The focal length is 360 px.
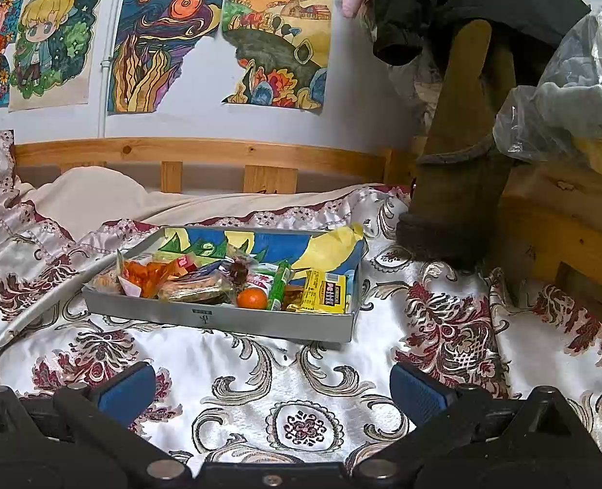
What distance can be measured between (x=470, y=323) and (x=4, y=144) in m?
0.96

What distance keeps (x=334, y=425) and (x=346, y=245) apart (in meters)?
0.33

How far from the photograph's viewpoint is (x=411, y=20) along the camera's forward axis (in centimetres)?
43.8

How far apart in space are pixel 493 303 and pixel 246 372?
0.28 m

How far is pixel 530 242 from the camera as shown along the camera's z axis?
0.43m

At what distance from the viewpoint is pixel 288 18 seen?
29.68 inches

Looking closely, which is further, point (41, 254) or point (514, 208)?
point (41, 254)

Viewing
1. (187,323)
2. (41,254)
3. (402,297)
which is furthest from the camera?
(41,254)

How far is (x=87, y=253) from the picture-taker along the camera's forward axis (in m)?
0.54

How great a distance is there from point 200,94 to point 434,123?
1.830 feet

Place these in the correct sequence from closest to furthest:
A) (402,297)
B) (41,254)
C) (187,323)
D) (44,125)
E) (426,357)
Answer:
(426,357)
(187,323)
(402,297)
(41,254)
(44,125)

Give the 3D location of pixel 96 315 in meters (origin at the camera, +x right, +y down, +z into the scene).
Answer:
(-0.270, 0.089, 0.416)

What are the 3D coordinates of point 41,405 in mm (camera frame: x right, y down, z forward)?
(-65, 40, 68)

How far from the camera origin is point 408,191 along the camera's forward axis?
670 mm

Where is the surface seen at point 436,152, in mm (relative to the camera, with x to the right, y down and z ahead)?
(183, -126, 454)

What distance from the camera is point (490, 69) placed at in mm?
411

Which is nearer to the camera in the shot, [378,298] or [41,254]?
[378,298]

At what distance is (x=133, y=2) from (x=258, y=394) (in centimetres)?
90.5

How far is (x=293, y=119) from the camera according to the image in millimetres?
836

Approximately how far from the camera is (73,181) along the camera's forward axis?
653 mm

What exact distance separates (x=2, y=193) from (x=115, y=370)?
555 mm

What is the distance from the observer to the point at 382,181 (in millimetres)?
845
